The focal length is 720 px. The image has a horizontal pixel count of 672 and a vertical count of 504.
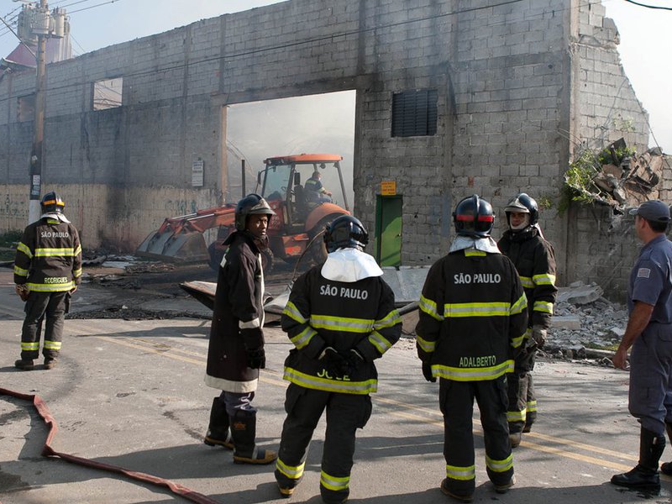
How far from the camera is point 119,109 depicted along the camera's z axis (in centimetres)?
2543

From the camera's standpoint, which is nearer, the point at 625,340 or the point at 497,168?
the point at 625,340

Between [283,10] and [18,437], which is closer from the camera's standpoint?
[18,437]

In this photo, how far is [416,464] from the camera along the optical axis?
501cm

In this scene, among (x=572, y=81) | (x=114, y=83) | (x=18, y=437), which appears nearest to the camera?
(x=18, y=437)

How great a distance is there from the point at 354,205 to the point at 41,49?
1256cm

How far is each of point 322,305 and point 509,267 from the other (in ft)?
3.87

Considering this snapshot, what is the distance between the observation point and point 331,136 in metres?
32.6

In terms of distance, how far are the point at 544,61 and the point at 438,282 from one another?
1121cm

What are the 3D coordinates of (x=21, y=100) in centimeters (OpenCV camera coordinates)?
(-1367, -659, 3086)

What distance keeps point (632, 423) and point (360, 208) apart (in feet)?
38.9

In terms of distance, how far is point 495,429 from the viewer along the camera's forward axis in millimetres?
4383

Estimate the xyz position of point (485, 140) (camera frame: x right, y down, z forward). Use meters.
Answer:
(3.09, -2.31, 15.19)

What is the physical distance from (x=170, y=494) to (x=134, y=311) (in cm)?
854

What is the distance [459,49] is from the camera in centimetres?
1564

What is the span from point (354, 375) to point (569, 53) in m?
11.7

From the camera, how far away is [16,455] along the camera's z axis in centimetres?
489

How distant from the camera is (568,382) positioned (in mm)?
8016

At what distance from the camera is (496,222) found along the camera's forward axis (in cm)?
1506

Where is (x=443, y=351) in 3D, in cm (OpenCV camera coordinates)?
(65, 60, 439)

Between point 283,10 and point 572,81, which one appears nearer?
point 572,81

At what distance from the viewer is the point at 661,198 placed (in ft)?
47.4

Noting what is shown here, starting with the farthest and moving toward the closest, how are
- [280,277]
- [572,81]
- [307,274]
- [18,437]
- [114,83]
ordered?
[114,83], [280,277], [572,81], [18,437], [307,274]
